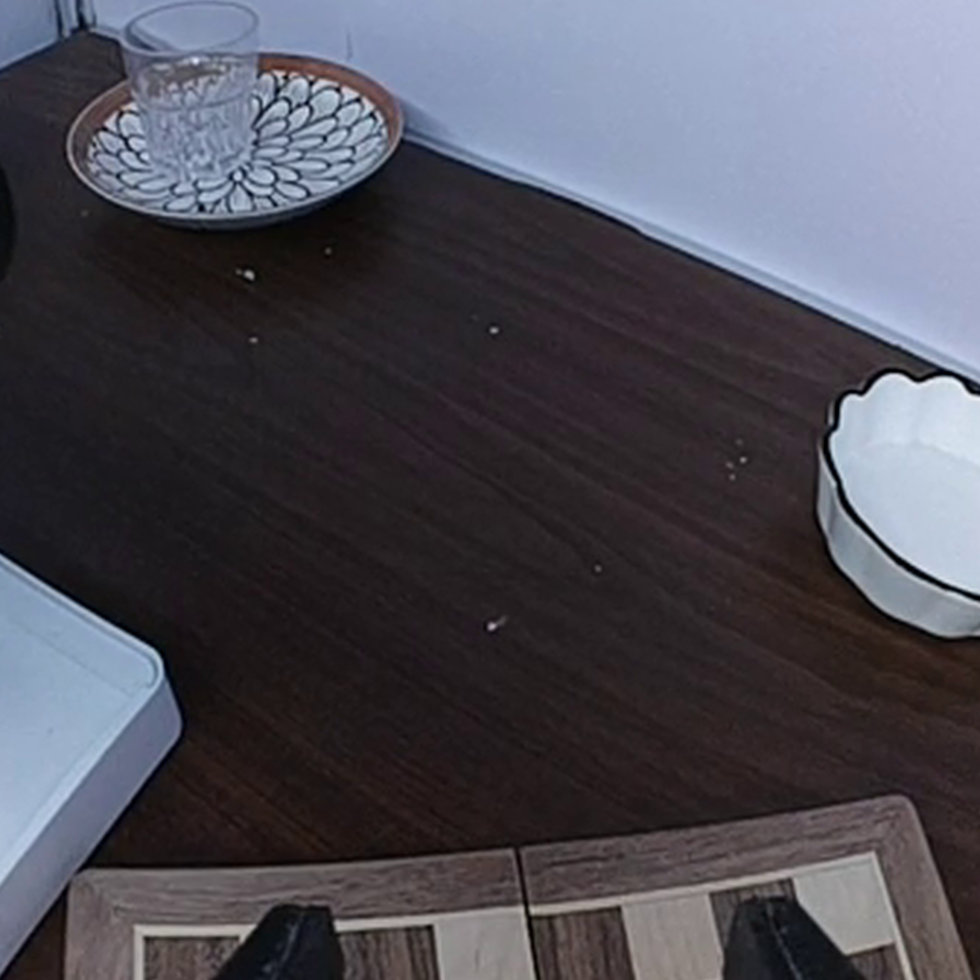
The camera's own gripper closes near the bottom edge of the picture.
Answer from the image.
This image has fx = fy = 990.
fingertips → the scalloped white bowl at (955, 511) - 408 mm
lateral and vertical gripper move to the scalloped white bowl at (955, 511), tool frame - right: 207 mm; down: 129 mm
